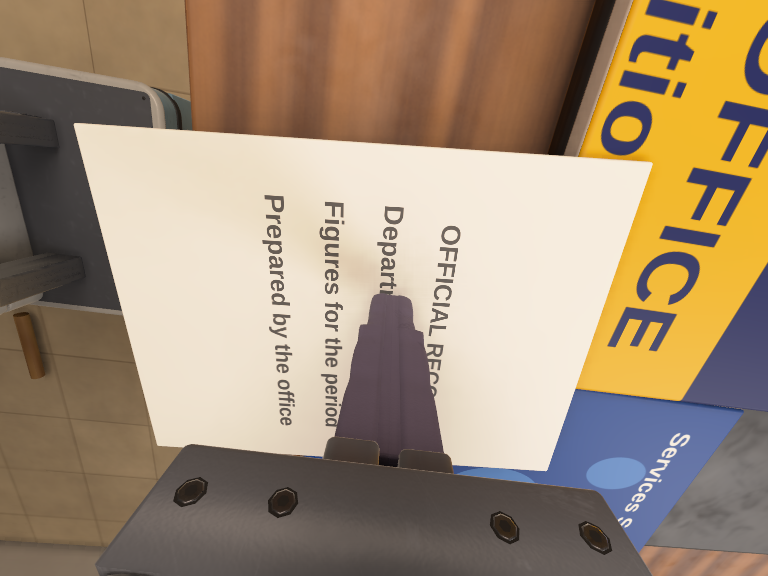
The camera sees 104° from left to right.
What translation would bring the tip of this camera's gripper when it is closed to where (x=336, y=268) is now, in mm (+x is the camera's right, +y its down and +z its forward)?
(-32, -23, 10)

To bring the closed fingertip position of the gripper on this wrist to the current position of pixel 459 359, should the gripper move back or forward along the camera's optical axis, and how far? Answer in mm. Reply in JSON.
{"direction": "forward", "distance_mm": 29}

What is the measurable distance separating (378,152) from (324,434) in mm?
195

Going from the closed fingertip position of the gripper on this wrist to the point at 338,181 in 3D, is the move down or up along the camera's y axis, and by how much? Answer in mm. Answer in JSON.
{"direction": "up", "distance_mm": 68}

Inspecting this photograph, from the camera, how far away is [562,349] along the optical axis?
193 millimetres

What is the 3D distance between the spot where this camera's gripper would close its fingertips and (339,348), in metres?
0.05

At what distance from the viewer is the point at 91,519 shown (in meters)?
1.39

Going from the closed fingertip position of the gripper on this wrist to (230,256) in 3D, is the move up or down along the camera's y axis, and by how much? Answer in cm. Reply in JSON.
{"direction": "up", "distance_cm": 3.0}

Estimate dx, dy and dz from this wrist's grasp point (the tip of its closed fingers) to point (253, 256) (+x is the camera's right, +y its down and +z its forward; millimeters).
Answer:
(-80, -30, 8)

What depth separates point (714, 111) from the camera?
15.1 centimetres

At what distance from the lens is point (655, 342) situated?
0.20 meters

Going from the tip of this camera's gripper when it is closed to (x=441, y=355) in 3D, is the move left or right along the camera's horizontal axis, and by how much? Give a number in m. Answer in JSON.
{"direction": "right", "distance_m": 0.034}

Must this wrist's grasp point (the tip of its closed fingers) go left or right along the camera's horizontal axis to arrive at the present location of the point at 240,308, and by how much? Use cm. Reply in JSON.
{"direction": "left", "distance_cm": 9.3}

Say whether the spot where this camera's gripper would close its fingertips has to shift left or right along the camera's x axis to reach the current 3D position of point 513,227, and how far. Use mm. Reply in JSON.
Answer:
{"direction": "right", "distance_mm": 68}

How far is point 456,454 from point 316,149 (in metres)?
0.23

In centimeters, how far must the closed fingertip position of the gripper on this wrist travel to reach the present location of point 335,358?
5.9

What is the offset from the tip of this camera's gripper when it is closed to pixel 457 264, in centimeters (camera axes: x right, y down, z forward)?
(3.9, -2.5, 0.7)

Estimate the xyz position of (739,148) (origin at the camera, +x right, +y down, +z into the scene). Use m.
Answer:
(0.187, -0.073, 0.158)

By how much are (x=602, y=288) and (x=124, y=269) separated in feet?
0.94

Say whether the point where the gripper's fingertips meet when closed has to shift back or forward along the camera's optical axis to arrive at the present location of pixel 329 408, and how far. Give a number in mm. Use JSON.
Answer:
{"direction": "forward", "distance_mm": 46}
